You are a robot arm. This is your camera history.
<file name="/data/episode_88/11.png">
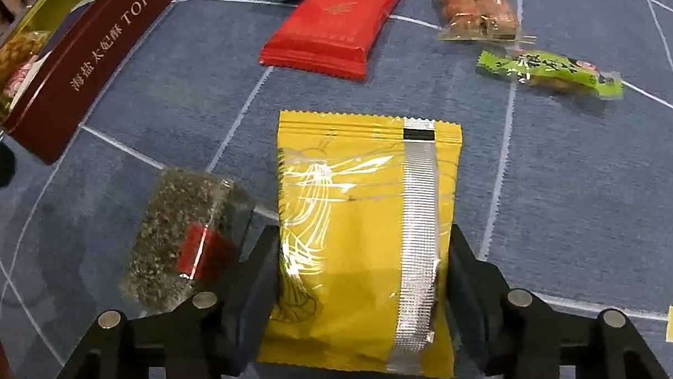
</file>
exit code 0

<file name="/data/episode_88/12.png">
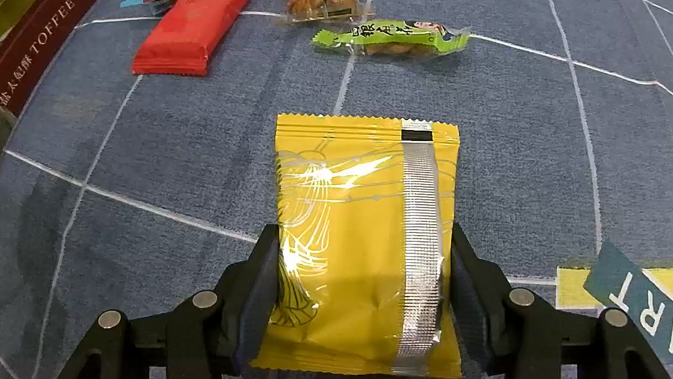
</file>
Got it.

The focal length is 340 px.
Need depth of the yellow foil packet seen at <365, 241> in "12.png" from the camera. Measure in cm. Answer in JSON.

{"value_cm": 10.5}

